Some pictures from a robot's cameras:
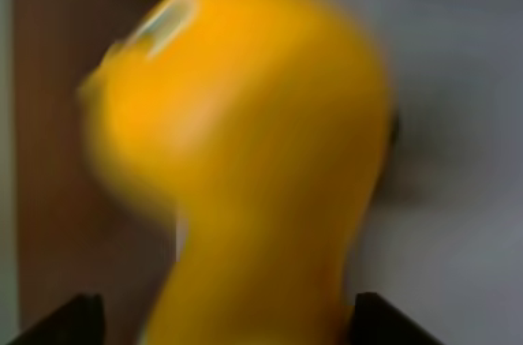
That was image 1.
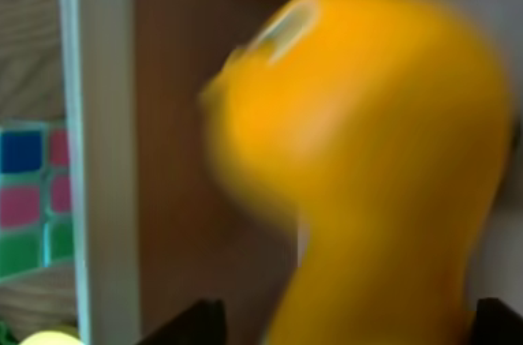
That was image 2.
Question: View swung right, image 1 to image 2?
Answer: no

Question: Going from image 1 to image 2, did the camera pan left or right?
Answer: left

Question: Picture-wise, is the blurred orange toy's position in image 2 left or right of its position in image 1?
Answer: right

